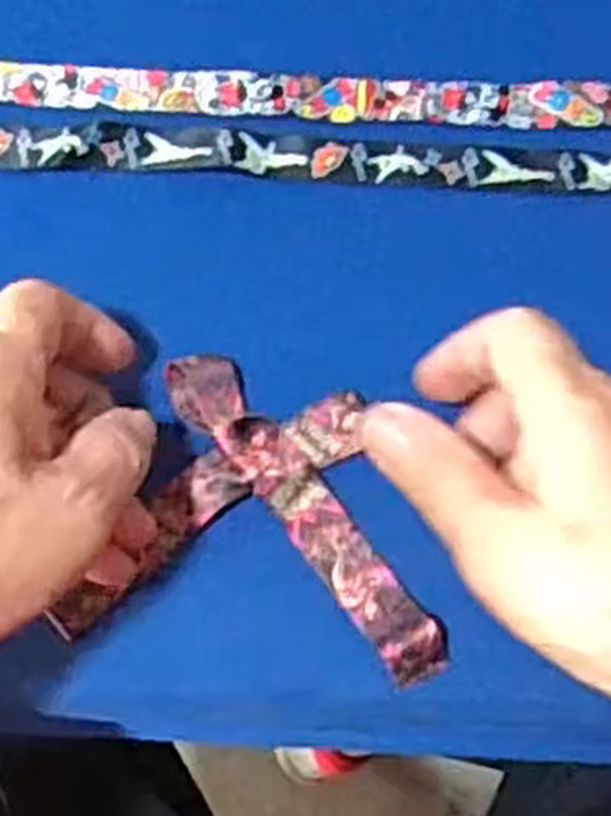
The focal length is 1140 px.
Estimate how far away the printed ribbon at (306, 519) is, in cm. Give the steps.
Edges: (48, 620), (439, 620)
Actual span ≈ 13.2 cm
Span in pixels = 439 - 48 = 391 px
Distance = focal length · actual span / span in pixels = 1140 · 13.2 / 391 = 38.5 cm
